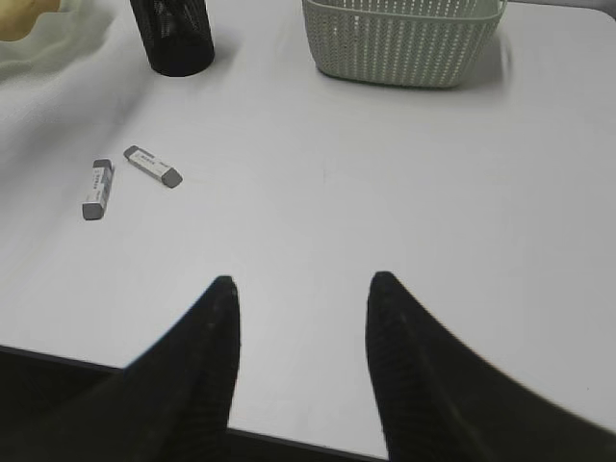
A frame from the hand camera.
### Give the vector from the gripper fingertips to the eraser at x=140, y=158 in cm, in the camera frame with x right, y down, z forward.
[-15.7, -7.7, 32.0]

